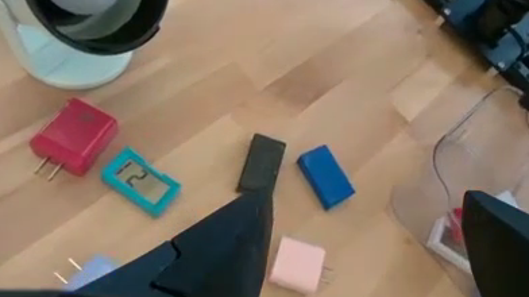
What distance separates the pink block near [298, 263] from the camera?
The pink block near [298, 263] lies at roughly 0.396 meters from the camera.
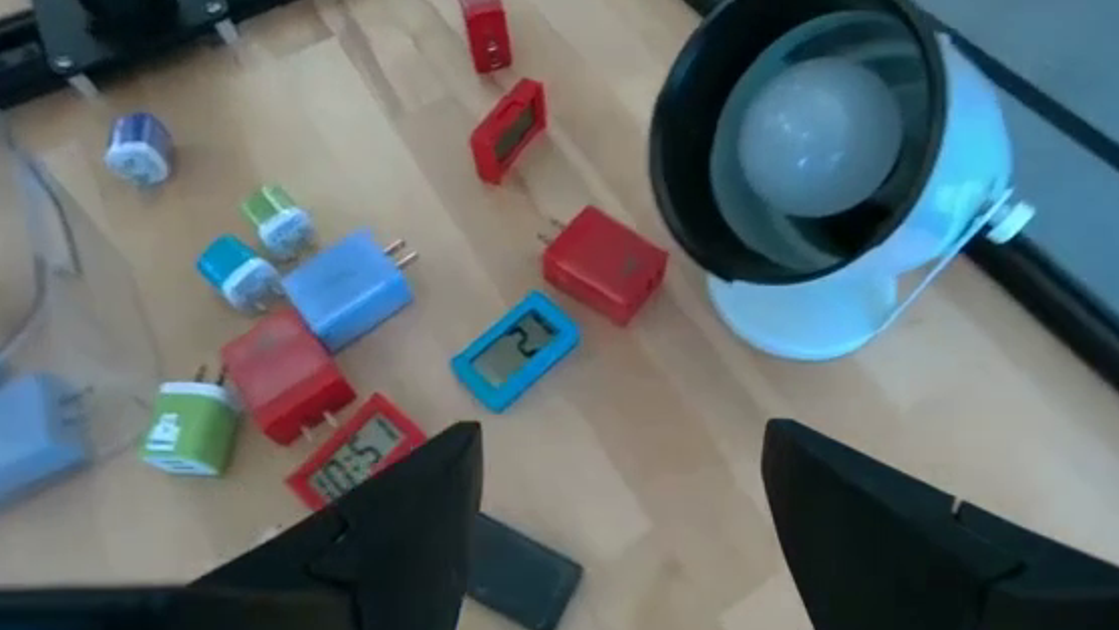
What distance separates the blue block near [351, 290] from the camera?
The blue block near [351, 290] lies at roughly 0.354 meters from the camera.
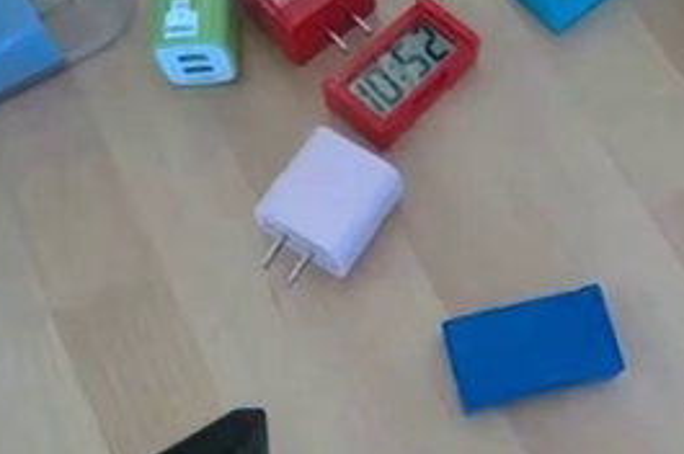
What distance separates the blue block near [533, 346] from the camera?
The blue block near [533, 346] lies at roughly 0.315 meters from the camera.
